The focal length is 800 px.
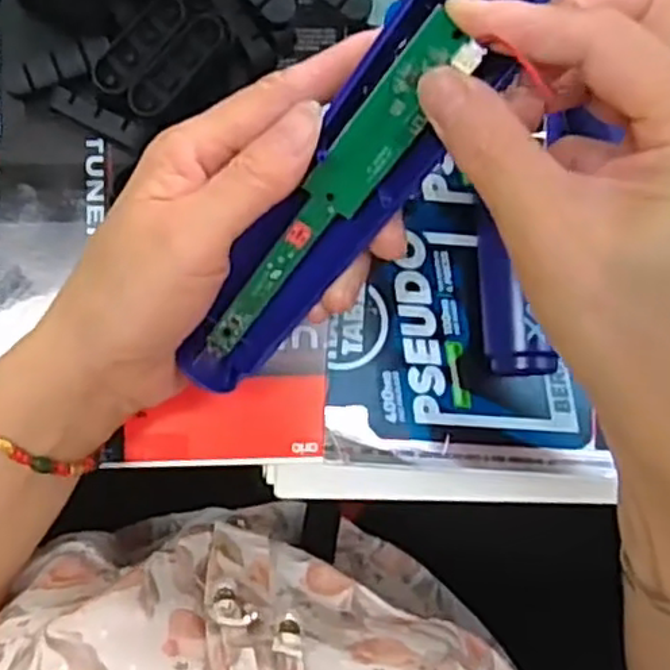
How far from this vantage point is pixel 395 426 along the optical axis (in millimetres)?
344

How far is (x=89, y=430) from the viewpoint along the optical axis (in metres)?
0.27

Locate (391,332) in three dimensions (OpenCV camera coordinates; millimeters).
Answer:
(22, -2, 348)

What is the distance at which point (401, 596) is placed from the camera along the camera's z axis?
42.9 centimetres

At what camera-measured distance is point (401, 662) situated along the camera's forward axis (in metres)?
0.25

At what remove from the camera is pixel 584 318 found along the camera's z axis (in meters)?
0.22

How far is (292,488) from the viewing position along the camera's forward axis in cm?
34.1

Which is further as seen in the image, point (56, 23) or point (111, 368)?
point (56, 23)

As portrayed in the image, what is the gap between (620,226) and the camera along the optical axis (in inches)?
8.55

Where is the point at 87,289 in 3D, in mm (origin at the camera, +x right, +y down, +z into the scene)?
(-79, -14, 242)

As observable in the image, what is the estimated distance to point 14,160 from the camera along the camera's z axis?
0.33 m

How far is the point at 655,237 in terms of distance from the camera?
0.709 ft

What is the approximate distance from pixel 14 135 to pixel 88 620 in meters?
0.20

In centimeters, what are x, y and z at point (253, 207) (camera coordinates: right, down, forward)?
(-2.6, -3.9, 23.9)

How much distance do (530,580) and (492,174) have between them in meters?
0.42

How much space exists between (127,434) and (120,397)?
0.07 m

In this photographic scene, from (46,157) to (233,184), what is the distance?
133 millimetres

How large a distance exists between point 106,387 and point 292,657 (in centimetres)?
10.3

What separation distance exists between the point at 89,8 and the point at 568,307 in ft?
0.76
